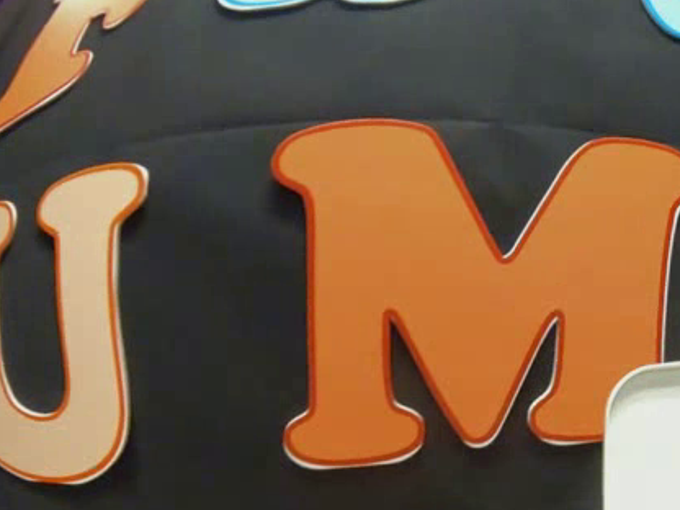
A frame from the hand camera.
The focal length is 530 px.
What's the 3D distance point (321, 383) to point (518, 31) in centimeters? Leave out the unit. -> 37
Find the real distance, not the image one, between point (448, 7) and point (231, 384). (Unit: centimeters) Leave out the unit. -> 40
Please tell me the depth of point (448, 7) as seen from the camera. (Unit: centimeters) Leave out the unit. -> 43
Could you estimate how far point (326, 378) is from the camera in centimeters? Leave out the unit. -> 40
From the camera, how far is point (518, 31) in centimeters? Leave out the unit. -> 42
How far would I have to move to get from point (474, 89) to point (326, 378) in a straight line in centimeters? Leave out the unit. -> 29
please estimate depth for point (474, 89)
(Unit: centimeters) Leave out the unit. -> 42
